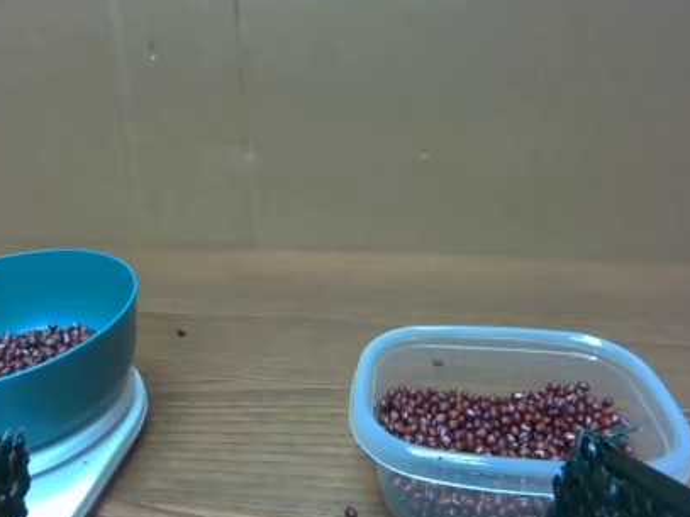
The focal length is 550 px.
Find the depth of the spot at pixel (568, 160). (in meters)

0.579 meters.

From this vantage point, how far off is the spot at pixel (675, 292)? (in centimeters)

54.1 centimeters.

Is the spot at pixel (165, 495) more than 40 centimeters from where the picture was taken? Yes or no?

No.

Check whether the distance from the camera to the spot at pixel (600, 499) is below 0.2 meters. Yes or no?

Yes.

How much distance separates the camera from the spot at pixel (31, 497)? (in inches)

11.1 inches.

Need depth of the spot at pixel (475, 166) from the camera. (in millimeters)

590 millimeters.

